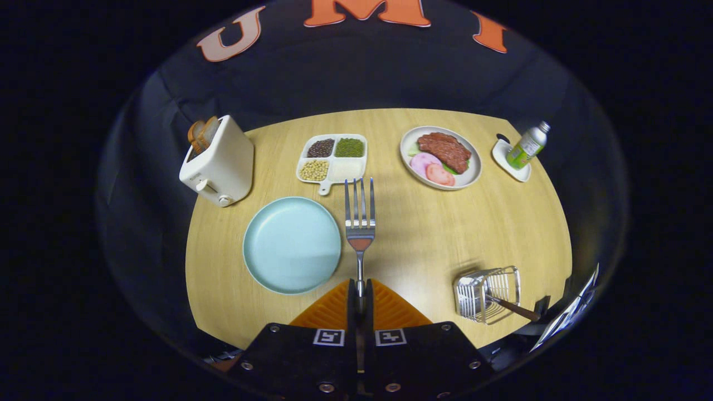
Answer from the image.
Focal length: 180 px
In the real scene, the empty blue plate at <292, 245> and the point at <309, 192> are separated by 0.14 meters, point to point.
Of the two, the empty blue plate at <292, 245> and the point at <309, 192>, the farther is the point at <309, 192>.
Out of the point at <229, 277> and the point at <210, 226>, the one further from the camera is the point at <210, 226>.
